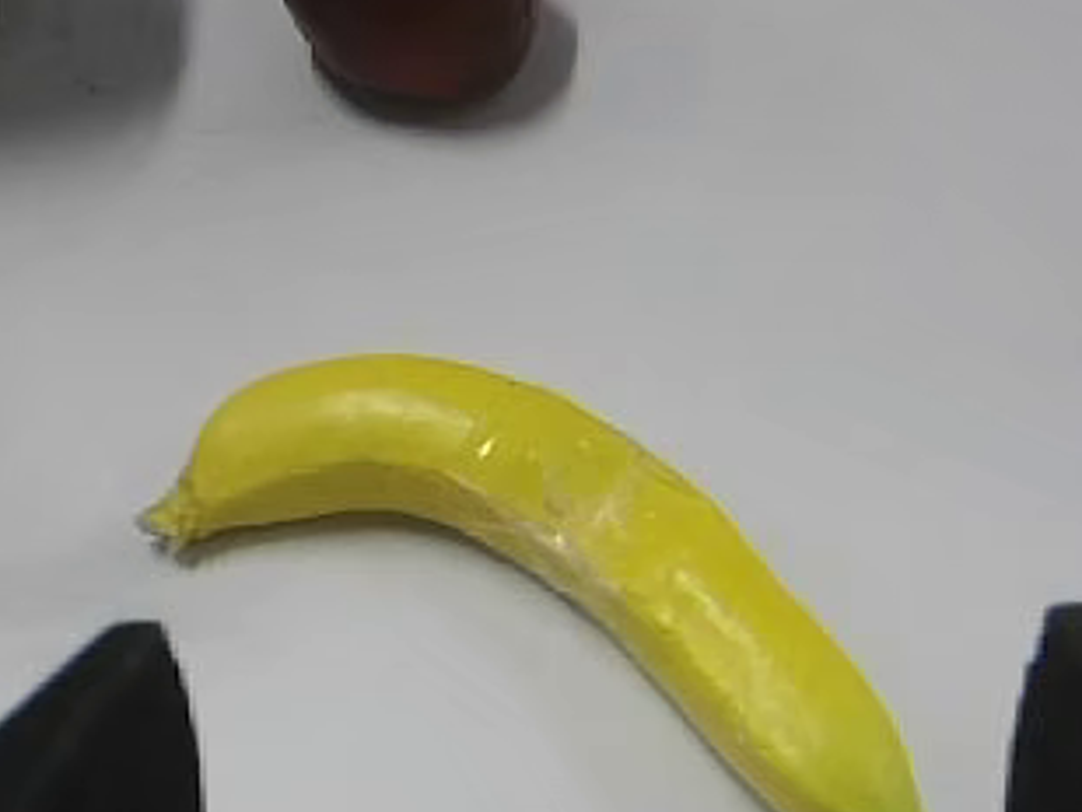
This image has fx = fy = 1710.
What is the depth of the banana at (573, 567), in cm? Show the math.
Real size: about 16.5 cm
Edges: (218, 406), (890, 712)
Size in pixels = sqrt((890 - 218)^2 + (712 - 406)^2) = 738 px
Distance from the camera = focal length * real size / size in pixels = 1710 * 16.5 / 738 = 38.2 cm
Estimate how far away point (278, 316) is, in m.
0.445
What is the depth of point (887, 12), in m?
0.511
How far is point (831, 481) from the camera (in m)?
0.408
